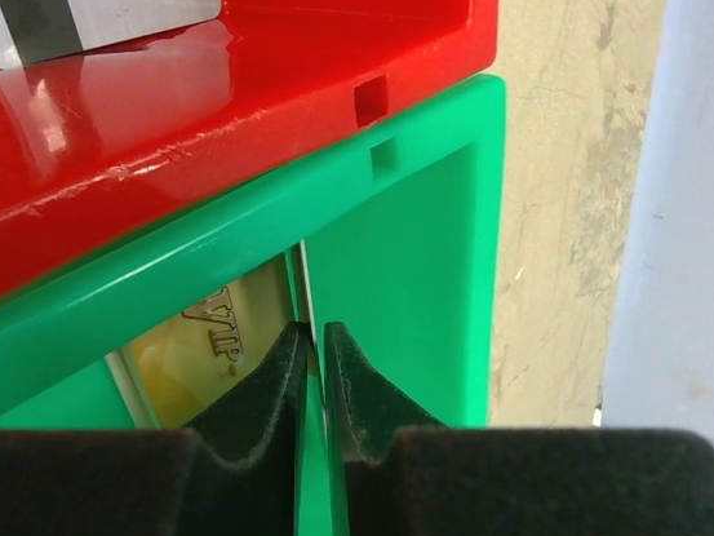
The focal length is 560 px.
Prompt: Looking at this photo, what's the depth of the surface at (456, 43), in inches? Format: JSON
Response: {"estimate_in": 3.9}

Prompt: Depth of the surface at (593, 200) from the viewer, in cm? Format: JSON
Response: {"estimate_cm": 36.5}

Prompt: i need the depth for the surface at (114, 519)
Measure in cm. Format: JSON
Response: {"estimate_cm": 3.0}

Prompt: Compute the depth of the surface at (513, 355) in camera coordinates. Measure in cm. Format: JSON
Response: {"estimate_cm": 36.3}

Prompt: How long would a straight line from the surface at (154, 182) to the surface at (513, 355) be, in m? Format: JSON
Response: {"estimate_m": 0.325}

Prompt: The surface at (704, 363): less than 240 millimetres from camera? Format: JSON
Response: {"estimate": false}

